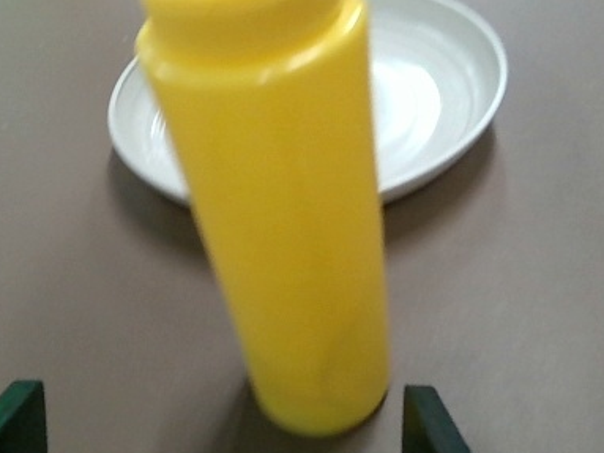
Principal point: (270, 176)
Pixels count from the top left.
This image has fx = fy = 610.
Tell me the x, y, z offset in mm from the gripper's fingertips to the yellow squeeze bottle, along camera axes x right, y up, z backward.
[8, 84, 57]
